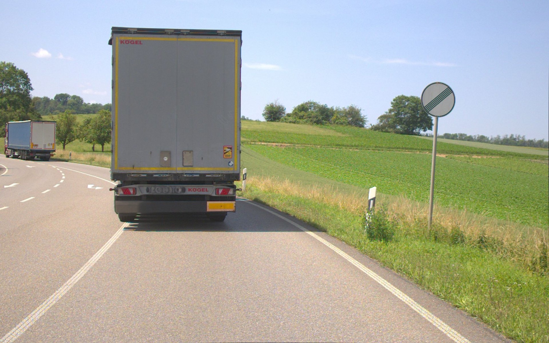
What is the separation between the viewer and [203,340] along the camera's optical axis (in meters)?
8.07

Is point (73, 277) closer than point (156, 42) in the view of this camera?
Yes

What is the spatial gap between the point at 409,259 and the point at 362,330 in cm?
530

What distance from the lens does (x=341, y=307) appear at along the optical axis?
986cm

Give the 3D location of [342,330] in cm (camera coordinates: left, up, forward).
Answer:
(-62, -142, 864)

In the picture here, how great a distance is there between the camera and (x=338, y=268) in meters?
13.4

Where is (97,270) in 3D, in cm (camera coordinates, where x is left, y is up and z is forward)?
(229, -133, 1279)

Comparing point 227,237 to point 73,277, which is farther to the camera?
point 227,237

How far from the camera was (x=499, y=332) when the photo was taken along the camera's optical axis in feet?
28.2

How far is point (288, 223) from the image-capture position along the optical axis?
21.9m

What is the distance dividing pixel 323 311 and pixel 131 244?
7466 millimetres

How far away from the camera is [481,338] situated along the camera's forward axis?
27.3ft

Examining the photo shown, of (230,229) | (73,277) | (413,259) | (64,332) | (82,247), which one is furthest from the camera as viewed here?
(230,229)

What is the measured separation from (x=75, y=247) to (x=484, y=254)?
6511 mm

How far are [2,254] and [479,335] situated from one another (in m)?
8.49

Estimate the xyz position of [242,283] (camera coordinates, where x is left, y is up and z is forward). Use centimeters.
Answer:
(36, -137, 1173)

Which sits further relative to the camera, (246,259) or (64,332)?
(246,259)

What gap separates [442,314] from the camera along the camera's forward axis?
9.63m

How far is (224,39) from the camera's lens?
18734mm

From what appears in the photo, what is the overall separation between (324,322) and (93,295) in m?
2.83

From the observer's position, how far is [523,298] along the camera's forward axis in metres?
10.2

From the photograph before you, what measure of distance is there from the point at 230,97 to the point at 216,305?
9187mm

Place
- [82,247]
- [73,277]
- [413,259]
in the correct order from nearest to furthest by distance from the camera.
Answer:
[73,277] → [413,259] → [82,247]
